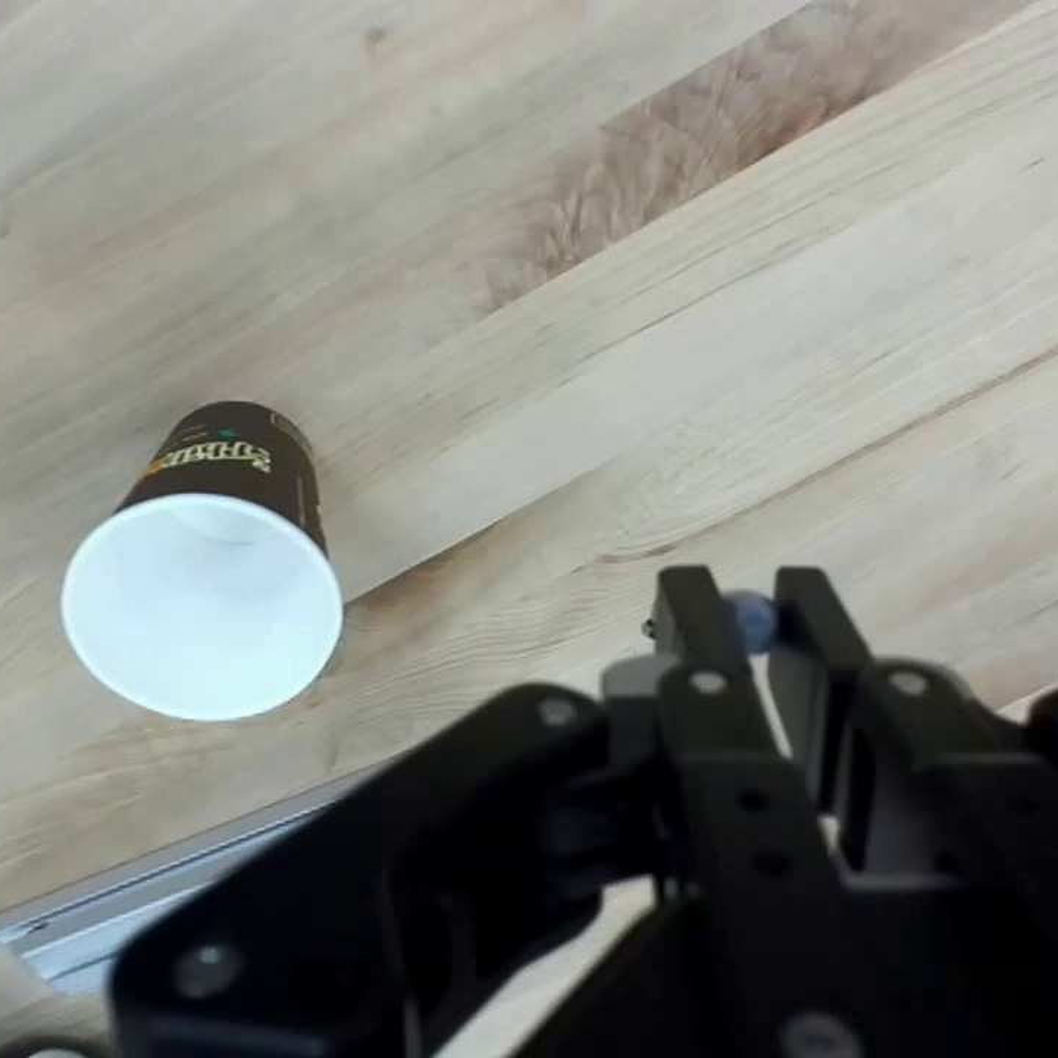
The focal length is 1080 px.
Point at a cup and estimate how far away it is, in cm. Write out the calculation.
Location: (206, 601)
Endpoints: (125, 495), (329, 658)
Span in the image = sqrt((329 - 125)^2 + (658 - 495)^2) = 261 px
Real span: about 8.6 cm
Depth = focal length * real span / span in the image = 1080 * 8.6 / 261 = 35.6 cm
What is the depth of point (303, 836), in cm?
9.9
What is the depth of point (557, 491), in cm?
47.7
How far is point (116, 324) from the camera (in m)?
0.41
